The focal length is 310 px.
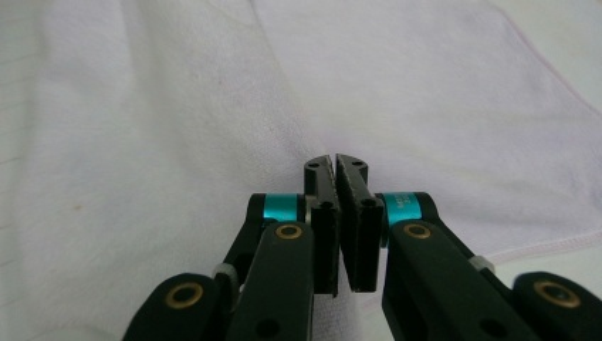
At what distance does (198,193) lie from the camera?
0.16 m

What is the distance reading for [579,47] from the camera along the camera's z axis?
0.23m

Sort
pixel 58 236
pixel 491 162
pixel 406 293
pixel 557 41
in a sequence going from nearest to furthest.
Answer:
pixel 406 293 < pixel 58 236 < pixel 491 162 < pixel 557 41

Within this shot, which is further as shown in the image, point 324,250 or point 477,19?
point 477,19

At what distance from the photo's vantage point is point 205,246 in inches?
5.44

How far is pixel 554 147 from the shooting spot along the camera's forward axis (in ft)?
0.62

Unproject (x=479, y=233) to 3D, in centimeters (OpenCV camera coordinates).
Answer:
(9.4, 3.3, 16.1)

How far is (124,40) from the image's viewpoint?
206 millimetres

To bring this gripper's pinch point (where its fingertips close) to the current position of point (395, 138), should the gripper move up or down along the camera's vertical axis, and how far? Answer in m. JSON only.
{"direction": "up", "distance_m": 0.025}

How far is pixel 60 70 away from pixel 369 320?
233 mm

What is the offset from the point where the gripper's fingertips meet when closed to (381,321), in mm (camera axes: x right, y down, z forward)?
(25, 57, 17)

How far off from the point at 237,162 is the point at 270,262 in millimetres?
97

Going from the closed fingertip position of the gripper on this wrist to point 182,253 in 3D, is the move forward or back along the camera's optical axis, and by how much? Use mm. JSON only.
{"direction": "forward", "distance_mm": 26}

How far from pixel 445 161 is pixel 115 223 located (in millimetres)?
182

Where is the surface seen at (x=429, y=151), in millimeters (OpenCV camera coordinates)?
(76, -11, 182)

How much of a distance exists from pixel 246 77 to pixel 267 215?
10.7cm

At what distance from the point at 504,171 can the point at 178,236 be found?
182 millimetres

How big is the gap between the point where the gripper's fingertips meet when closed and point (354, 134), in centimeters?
8.1

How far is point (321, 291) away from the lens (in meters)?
0.08

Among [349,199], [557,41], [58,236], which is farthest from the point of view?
[557,41]

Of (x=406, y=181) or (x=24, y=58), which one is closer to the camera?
(x=406, y=181)

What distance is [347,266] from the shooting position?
0.291ft

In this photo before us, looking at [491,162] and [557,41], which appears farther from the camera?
[557,41]

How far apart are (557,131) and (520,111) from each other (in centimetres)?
2.4

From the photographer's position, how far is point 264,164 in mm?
146

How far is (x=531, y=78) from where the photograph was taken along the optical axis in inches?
8.38

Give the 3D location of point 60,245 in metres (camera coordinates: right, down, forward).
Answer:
(-0.116, 0.036, 0.148)
